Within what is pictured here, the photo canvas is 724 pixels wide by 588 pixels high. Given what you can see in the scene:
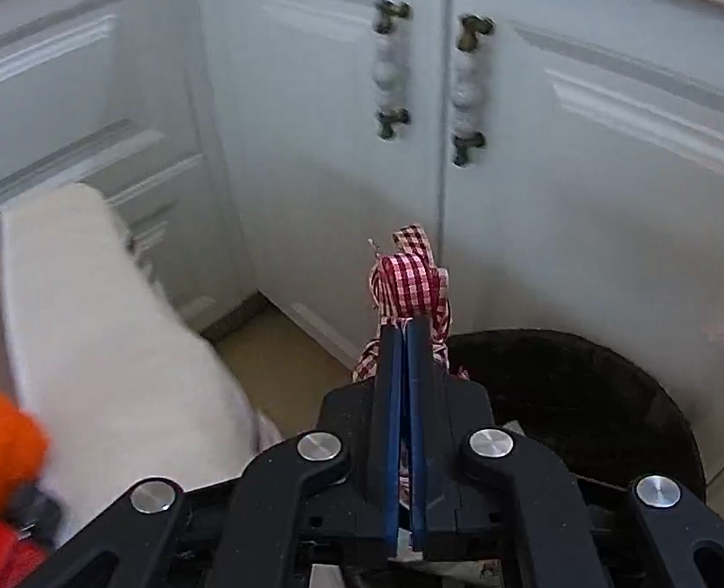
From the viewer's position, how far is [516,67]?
33.1 centimetres

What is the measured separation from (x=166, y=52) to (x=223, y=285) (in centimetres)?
41.7

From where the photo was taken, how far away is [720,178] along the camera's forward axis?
26.5 cm

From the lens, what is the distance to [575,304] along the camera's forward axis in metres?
0.414

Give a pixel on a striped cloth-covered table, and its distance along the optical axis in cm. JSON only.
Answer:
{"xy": [65, 320], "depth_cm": 23.2}

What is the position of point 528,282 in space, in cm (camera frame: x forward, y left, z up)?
(44.3, -14.2, 0.8)

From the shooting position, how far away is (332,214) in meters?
0.616

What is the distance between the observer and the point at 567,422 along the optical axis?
450 millimetres

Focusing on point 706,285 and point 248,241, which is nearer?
point 706,285

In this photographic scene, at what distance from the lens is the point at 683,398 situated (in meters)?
0.378

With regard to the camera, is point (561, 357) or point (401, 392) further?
point (561, 357)

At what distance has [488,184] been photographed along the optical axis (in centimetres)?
41.3

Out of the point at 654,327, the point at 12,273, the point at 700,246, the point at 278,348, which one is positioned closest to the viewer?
the point at 12,273

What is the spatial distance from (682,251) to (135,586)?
1.179 ft

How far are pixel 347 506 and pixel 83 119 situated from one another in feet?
2.115

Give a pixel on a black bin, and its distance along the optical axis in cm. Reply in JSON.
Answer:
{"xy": [639, 406], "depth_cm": 38.7}

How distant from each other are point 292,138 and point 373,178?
0.133 m

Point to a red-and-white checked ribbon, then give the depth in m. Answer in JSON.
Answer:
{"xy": [408, 289], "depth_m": 0.141}

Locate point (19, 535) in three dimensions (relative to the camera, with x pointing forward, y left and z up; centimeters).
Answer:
(13.6, 11.2, -8.4)

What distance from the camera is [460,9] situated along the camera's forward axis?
335 millimetres
